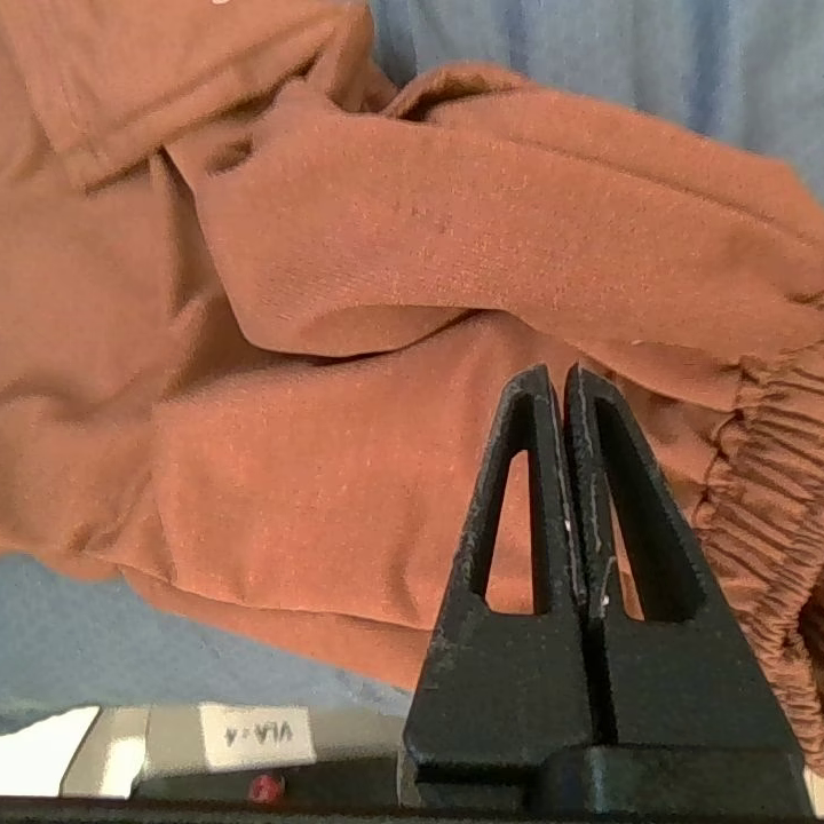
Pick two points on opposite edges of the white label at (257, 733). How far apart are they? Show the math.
Physical size ~ 10.3 cm
Edges: (202, 737), (310, 731)
Size in the image = sqrt((310 - 202)**2 + (737 - 731)**2) = 108 px
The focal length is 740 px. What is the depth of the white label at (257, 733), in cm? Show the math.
Distance = focal length * physical size / size in the image = 740 * 10.3 / 108 = 70.6 cm
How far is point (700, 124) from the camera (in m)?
0.268
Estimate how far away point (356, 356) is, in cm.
23.9
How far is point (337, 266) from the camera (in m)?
0.185
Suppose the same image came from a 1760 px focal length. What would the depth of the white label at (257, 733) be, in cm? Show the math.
Distance = focal length * physical size / size in the image = 1760 * 10.3 / 108 = 167.9 cm
